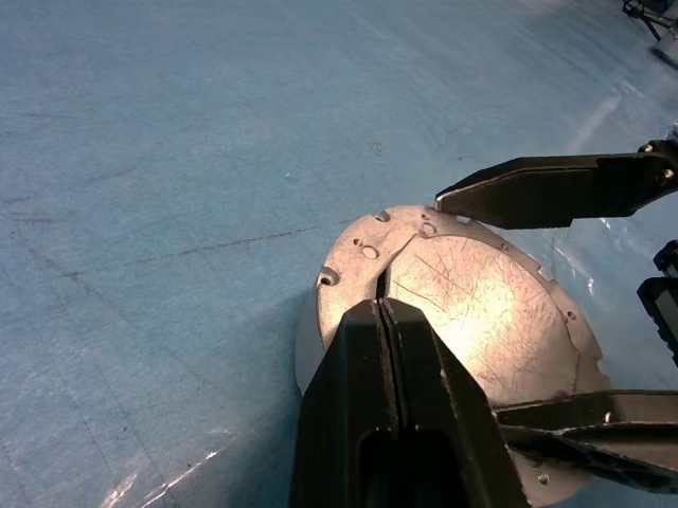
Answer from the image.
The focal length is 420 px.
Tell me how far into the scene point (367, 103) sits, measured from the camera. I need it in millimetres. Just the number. 258
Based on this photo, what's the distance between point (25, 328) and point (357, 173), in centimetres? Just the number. 15.0
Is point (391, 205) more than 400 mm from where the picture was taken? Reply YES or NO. NO.
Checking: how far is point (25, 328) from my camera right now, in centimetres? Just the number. 11.7
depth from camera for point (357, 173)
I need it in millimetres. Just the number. 212
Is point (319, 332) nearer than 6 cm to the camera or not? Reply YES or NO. NO.
